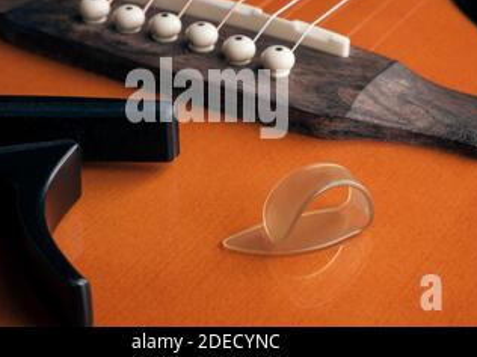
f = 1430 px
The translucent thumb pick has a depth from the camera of 35.4 centimetres.
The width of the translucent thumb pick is 2.0 centimetres.
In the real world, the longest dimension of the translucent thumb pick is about 3.7 centimetres.
